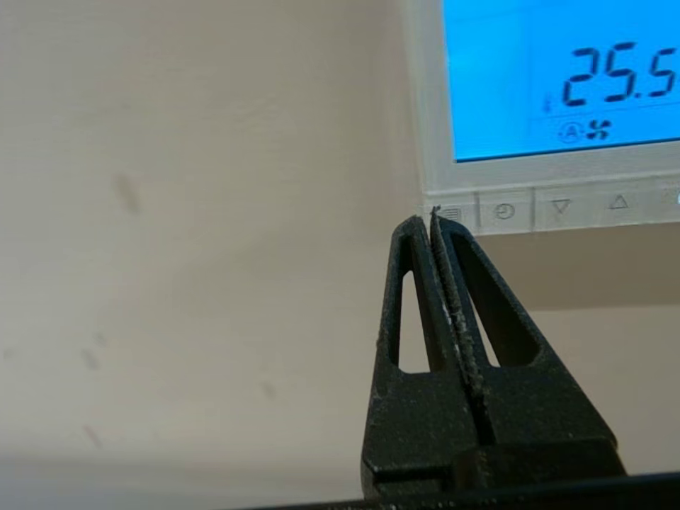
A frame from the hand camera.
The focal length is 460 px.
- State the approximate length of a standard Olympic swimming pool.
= 50 metres
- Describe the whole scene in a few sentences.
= A pale, slightly marked wall fills most of the view, with part of a control panel at the upper right. The panel has a lit display and a row of buttons beneath it. A dark gripper with slotted jaws reaches up from the bottom, its tips near the leftmost visible button.
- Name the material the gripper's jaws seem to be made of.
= Black plastic
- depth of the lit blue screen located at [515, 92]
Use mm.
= 111
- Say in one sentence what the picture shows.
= A dark gripper with its jaws closed is held close to the buttons of a control panel on a pale wall.
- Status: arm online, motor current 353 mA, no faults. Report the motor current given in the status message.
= 353 mA
